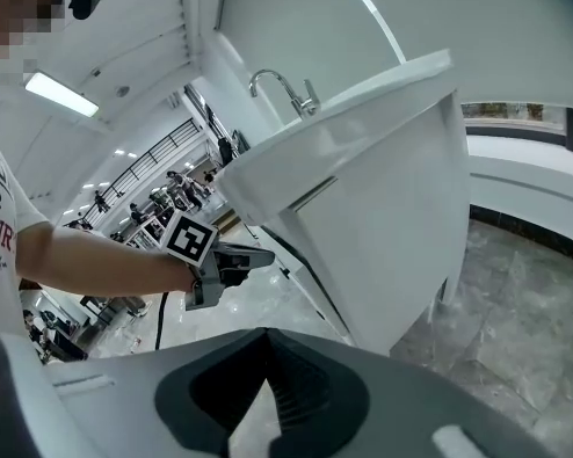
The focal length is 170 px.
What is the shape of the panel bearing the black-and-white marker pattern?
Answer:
Square
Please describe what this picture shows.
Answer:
A wide-angle, tilted view shows a person's arm with a marker-tagged gripper device beside a white sink cabinet in a large indoor space with other people and equipment in the background.
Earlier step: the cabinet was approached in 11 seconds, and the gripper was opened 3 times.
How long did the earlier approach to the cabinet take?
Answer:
11 seconds
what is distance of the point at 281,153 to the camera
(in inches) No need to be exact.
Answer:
5 inches.
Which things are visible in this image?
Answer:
A white sink cabinet, a faucet, a person's arm, a gripper device with a marker, a ceiling light, a railing and a tiled floor are visible.
